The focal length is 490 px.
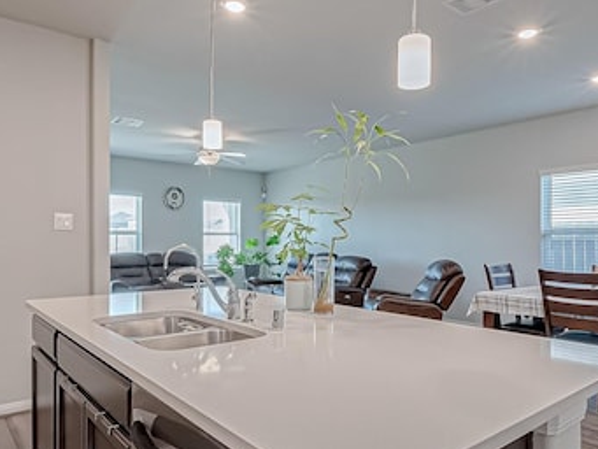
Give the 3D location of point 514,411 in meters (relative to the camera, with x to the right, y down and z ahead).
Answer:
(0.39, 0.33, 0.85)

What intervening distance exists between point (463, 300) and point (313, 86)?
3509 millimetres

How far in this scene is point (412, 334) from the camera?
1.56 m

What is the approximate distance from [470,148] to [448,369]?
562cm

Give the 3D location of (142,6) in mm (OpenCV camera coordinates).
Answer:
(-948, -1343, 3118)

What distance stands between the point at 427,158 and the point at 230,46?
394cm

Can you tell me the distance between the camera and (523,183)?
18.5 feet

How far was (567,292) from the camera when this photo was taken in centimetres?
311

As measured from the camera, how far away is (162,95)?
16.7 feet

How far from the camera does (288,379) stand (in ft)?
3.49

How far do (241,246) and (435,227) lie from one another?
4370 millimetres

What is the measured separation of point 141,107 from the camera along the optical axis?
554 centimetres

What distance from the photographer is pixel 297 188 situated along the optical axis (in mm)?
9319

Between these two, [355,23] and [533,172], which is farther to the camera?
[533,172]

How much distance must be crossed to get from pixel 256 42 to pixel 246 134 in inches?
124

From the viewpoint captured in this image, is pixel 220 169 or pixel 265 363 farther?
pixel 220 169

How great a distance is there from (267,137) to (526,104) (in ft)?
11.2

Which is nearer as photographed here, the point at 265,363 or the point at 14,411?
the point at 265,363

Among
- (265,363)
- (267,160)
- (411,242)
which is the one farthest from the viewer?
(267,160)

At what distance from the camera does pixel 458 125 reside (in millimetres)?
5953

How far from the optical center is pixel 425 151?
6917 mm

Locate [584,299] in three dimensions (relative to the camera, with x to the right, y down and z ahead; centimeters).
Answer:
(185, 48, 304)

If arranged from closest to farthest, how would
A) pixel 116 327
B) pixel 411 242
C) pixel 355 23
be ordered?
pixel 116 327 < pixel 355 23 < pixel 411 242
